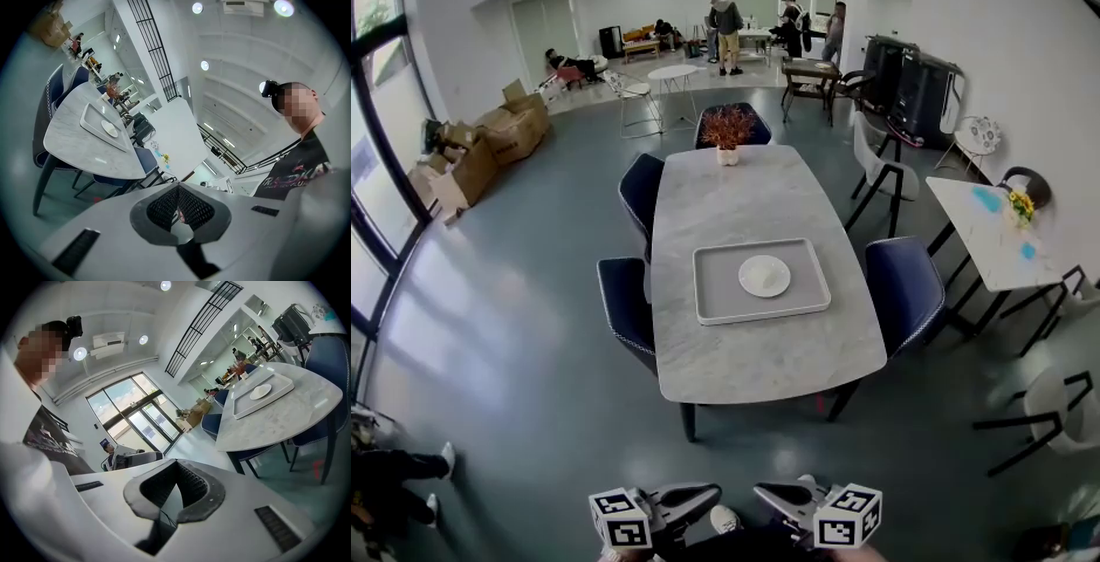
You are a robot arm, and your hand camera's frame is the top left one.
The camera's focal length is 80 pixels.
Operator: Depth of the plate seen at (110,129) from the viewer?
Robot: 1.6 feet
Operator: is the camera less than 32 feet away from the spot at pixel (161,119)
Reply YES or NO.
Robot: YES
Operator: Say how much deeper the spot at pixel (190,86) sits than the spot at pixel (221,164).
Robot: 2.2 feet
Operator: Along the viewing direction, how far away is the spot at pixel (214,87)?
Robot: 14.1 feet
